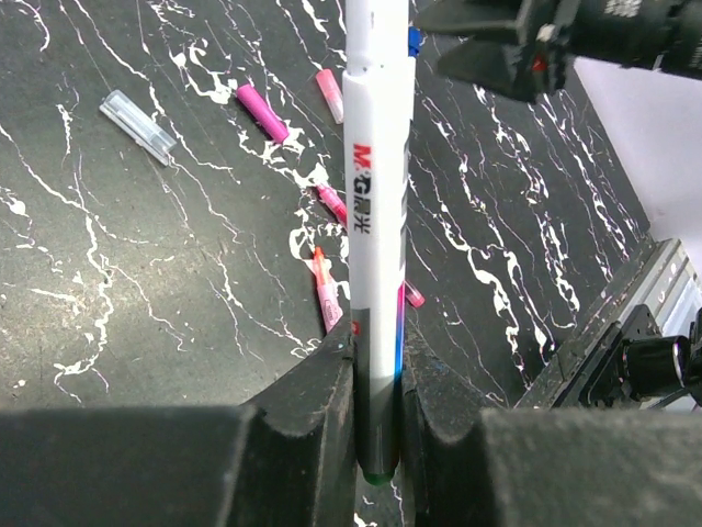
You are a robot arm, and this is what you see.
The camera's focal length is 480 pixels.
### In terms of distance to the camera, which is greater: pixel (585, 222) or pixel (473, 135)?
Pixel (585, 222).

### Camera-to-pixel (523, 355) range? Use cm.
41.6 centimetres.

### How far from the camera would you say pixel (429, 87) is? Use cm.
43.6 centimetres.

